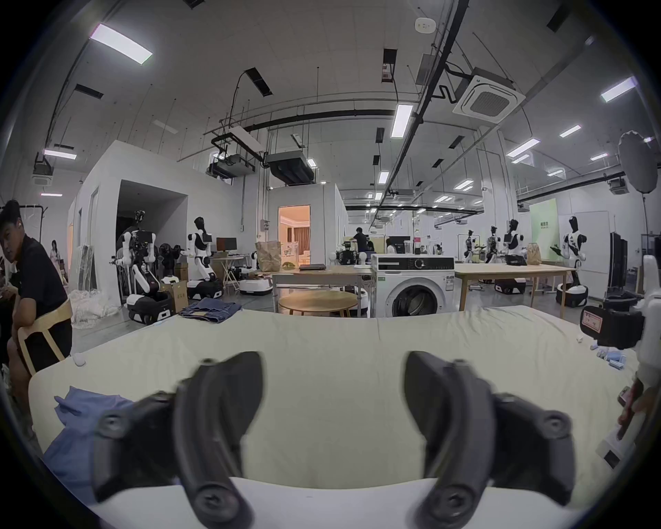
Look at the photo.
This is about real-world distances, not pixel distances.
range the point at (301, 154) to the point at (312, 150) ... 3.04 metres
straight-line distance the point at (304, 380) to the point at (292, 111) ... 6.34 metres
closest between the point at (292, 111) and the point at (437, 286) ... The point at (437, 286)
